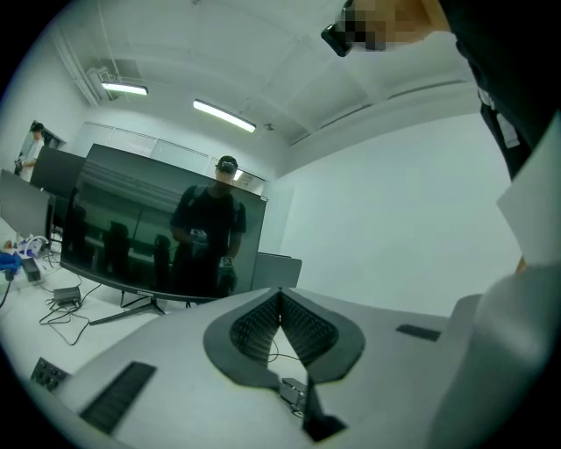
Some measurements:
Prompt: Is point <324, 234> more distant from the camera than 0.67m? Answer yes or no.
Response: Yes.

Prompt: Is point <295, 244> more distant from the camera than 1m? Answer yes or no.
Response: Yes.

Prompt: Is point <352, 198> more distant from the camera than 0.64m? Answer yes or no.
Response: Yes.

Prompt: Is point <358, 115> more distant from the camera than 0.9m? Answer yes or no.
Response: Yes.

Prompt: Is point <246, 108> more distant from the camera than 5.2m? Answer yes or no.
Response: No.

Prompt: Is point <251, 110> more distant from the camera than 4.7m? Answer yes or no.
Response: No.

